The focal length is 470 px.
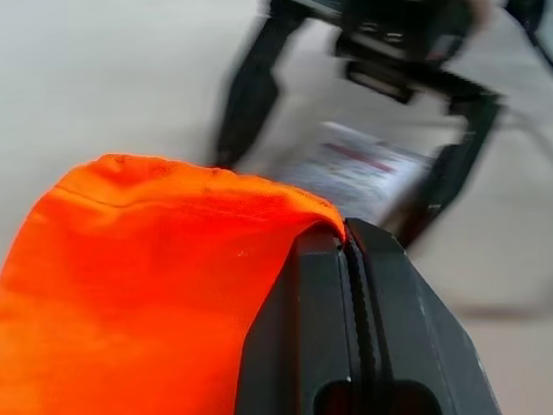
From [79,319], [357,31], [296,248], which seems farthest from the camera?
[357,31]

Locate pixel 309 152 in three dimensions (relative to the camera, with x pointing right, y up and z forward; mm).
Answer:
(15, 25, 208)

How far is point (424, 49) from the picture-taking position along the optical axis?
0.16 metres

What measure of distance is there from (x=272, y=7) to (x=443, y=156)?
92 mm

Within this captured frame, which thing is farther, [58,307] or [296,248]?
[58,307]

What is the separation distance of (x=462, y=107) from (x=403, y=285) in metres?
0.14

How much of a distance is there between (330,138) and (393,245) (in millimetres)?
138

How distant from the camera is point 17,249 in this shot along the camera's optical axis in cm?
13.0

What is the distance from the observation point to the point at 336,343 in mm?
62

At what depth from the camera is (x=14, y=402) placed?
0.12 metres

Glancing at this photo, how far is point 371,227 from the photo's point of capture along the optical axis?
86 mm

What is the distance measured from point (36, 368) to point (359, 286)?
3.86 inches

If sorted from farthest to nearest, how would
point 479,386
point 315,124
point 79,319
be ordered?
point 315,124
point 79,319
point 479,386

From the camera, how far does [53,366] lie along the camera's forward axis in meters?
0.12

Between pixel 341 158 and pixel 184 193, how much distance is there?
100 mm

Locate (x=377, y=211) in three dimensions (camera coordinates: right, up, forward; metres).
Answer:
(0.037, -0.001, 0.168)

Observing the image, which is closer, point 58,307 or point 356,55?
point 58,307

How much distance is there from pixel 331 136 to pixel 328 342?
16.0cm

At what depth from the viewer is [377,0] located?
0.16 meters

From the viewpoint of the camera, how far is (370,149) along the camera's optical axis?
202 millimetres

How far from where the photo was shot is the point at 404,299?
67 mm

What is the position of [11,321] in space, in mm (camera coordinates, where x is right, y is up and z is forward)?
(-72, -31, 128)
